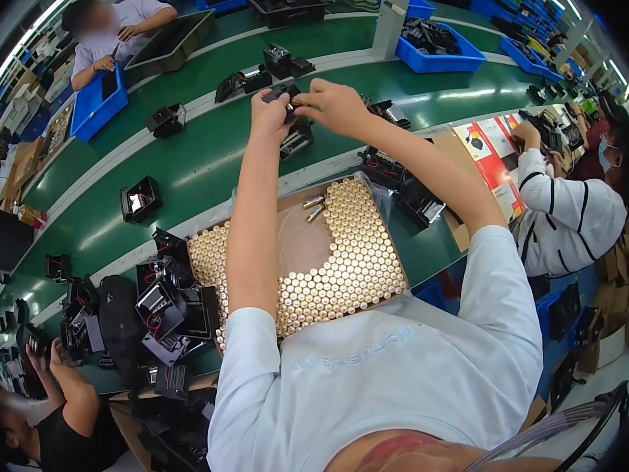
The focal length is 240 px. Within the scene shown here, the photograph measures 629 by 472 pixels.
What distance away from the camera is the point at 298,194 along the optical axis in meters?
0.501

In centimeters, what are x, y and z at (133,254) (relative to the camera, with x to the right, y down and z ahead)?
(-45.6, 4.5, 48.1)

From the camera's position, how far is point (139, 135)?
0.527 m

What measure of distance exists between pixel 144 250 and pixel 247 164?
14.52 inches

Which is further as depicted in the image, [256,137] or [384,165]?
[384,165]

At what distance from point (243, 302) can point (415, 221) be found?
39.4cm

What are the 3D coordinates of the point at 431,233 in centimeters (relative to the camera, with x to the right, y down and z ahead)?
(26.7, -0.7, 50.6)

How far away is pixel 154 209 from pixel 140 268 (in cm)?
16.8

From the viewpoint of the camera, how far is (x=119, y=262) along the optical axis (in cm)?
47.4

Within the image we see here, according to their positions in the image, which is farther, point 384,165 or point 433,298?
point 433,298

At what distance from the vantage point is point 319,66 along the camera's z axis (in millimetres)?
621

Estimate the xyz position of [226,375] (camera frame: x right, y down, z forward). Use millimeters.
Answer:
(-105, 169, 243)

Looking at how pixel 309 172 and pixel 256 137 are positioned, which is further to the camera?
pixel 309 172

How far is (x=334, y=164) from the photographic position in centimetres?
53.6

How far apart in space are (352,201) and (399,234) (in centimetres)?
13.9

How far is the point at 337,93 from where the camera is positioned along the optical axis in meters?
0.340

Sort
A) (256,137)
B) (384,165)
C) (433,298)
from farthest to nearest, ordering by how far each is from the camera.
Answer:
1. (433,298)
2. (384,165)
3. (256,137)

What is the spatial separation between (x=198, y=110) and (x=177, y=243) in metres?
0.435

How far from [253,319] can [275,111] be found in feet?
1.104

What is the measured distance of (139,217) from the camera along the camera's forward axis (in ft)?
1.606

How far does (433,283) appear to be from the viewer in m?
0.991

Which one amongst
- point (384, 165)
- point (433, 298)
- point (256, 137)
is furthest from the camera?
point (433, 298)

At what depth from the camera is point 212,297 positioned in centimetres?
41.2
